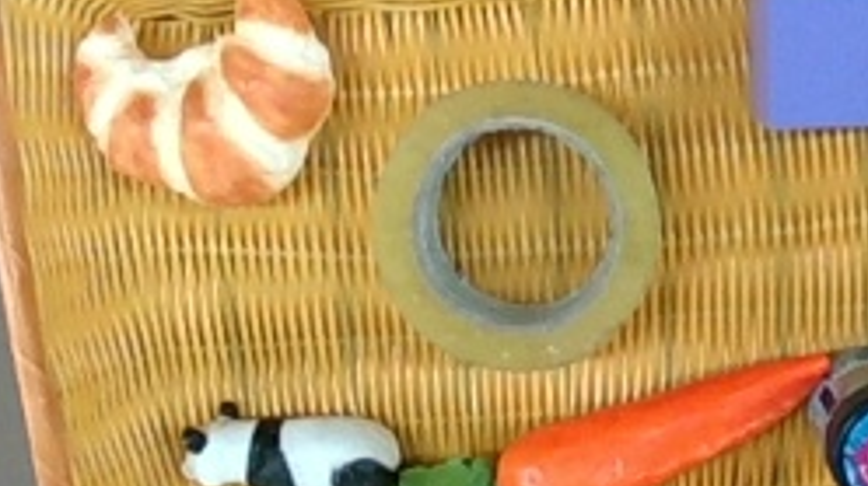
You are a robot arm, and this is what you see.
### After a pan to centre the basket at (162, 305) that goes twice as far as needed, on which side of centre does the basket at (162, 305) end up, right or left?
right

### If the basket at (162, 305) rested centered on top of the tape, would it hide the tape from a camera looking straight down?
yes

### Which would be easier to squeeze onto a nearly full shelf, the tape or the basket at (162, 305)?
the tape

